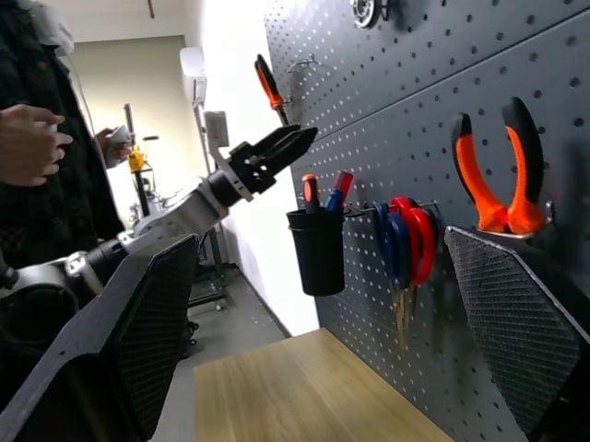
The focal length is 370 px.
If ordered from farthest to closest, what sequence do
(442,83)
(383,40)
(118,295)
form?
1. (383,40)
2. (442,83)
3. (118,295)

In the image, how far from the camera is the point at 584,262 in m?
0.240

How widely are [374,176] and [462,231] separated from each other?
15.01 inches

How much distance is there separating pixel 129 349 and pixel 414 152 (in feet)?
1.214

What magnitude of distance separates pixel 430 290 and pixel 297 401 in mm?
311

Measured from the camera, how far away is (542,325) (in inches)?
2.61

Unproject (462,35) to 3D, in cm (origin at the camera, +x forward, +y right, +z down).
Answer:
(29.9, 14.4, -15.5)

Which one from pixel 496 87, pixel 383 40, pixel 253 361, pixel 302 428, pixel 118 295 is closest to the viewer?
pixel 118 295

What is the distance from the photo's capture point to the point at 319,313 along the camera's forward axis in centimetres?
82.3

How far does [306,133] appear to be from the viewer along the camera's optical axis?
1.373ft

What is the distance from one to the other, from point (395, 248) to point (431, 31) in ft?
0.669

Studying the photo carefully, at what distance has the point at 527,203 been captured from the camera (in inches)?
8.57

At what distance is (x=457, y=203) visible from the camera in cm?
33.7

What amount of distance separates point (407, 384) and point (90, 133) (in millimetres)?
862

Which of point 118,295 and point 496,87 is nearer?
point 118,295

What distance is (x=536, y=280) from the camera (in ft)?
0.226

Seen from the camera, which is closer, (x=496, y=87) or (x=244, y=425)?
(x=496, y=87)

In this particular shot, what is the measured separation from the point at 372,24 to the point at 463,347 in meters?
0.354

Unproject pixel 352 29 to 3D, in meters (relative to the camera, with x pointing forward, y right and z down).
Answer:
(0.445, 0.078, -0.238)

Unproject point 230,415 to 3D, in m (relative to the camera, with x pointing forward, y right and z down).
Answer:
(0.572, -0.095, 0.310)

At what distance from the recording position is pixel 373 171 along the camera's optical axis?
470mm

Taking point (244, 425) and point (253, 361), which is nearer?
point (244, 425)

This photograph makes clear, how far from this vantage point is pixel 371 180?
1.571ft
